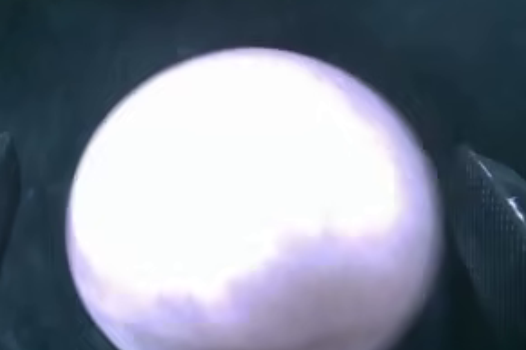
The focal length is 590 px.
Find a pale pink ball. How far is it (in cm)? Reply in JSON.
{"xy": [253, 211], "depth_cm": 8.4}
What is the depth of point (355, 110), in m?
0.094
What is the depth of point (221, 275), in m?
0.083
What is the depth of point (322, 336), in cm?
8.3
